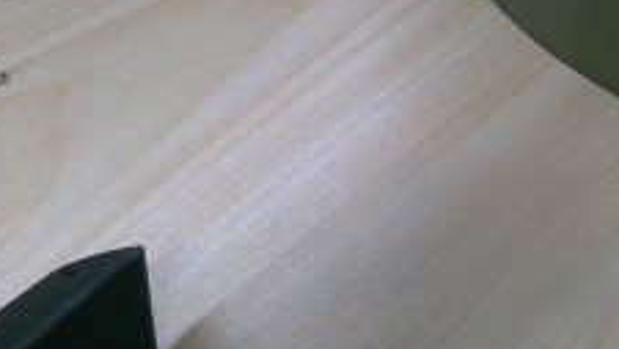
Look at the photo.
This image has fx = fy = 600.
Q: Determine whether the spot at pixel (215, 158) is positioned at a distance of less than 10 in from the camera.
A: yes
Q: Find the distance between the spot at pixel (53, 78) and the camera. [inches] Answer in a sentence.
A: The spot at pixel (53, 78) sits about 5.3 in away.
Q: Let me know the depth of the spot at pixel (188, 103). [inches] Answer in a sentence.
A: I'd estimate 5.0 in.
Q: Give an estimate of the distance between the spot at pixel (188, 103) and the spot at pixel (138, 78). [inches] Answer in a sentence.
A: They're about 0.5 in apart.
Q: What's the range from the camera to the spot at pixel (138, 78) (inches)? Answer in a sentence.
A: I'd estimate 5.2 in.
